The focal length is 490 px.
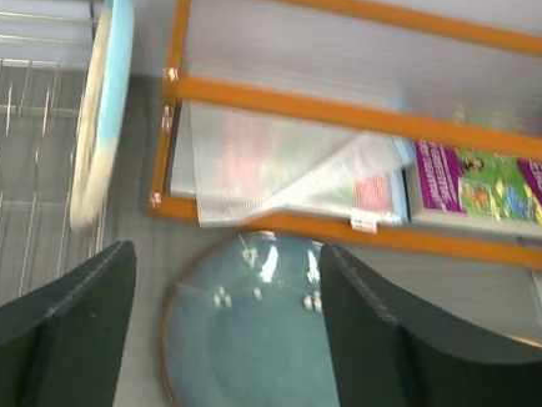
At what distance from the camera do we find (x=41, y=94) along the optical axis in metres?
0.507

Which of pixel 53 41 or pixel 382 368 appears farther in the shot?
pixel 53 41

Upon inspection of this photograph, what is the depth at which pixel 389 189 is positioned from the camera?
523 mm

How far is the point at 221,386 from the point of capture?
1.380ft

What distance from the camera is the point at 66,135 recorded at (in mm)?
494

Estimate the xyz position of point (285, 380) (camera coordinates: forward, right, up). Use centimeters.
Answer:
(43.6, 1.2, -15.6)

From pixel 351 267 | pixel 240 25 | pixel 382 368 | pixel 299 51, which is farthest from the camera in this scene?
pixel 299 51

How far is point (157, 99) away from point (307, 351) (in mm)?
312

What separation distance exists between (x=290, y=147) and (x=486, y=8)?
0.236m

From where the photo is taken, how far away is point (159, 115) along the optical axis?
531 mm

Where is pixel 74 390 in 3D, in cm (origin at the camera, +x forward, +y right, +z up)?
(9.3, -3.9, -3.7)

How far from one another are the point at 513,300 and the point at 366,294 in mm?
496

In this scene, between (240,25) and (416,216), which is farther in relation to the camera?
(416,216)

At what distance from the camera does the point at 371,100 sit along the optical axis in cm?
55.1

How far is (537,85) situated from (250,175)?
14.33 inches

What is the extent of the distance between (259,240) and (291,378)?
130mm

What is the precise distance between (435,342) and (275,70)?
1.584 ft

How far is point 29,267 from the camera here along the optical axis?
43.2cm

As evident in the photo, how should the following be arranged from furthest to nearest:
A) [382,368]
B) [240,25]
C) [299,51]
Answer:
[299,51] > [240,25] > [382,368]

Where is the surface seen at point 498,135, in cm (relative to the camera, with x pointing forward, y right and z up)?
(42.2, 19.0, 5.7)

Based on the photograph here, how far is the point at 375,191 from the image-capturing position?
51.7 cm

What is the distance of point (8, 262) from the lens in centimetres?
42.9
